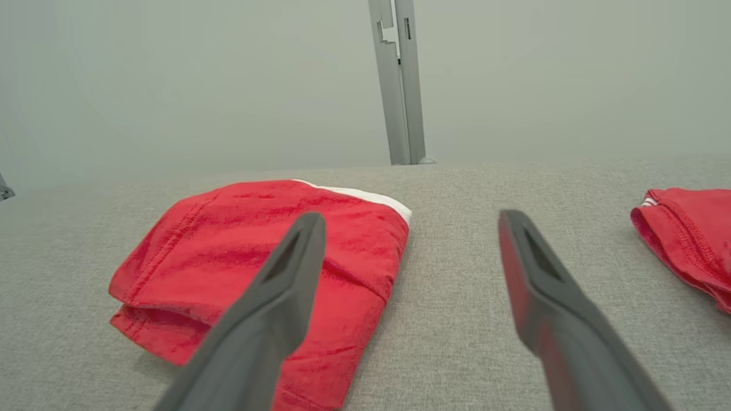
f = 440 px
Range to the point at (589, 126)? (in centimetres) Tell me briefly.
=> Close to 74.9 centimeters.
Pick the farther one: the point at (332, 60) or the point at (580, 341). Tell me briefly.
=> The point at (332, 60) is more distant.
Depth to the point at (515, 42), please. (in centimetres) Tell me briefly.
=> Its depth is about 71.3 centimeters.
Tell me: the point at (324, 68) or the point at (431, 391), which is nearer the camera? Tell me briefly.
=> The point at (431, 391), I think.
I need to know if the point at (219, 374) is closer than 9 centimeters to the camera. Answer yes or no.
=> yes
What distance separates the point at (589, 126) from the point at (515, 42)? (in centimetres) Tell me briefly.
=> Around 20.2 centimeters, point to point.
